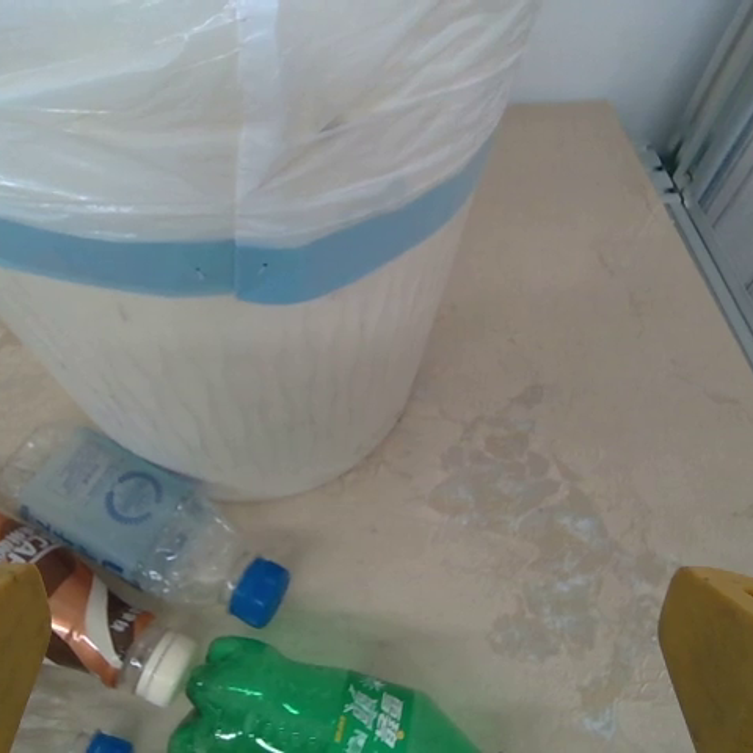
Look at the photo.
1. To extend this photo's scene beyond the white cap near (162, 673), continuing away from the gripper, should I add canvas on the right or left edge?
(1) left (2) right
1
2. If one arm comes in from the left edge of the photo and another from the right, which arm is nearer to the green bottle near (261, 702), left or right?
(1) right (2) left
2
